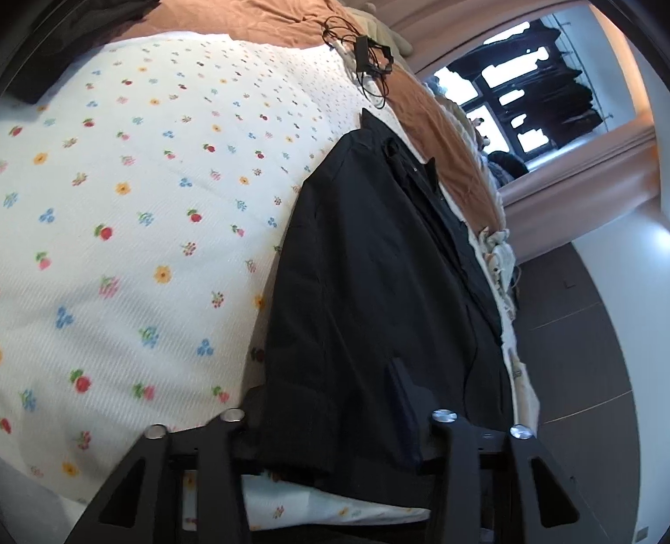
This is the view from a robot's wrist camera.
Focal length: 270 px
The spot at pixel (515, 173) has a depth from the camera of 175.1 cm.
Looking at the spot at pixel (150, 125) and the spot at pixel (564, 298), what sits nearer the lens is the spot at pixel (150, 125).
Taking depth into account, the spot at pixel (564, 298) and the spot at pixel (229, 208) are 231.5 cm apart.
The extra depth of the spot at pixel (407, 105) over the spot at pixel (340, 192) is 51.0 cm.
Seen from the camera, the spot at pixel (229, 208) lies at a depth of 13.1 cm.
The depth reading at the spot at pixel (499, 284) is 89.0 cm.
